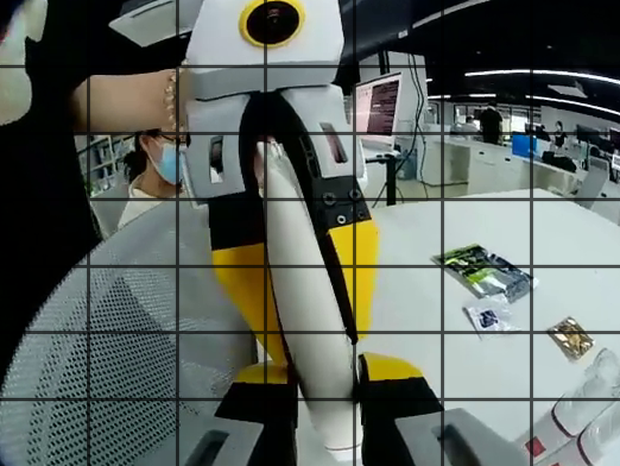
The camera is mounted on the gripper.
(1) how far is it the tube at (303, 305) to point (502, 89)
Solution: around 665.2cm
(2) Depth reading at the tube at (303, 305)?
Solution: around 8.1cm
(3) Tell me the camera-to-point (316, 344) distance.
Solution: around 8.1cm
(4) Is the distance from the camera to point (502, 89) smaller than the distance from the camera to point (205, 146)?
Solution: no
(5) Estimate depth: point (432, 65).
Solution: around 414.0cm
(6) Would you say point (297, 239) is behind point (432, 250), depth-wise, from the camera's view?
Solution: no
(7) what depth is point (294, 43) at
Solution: around 9.2cm
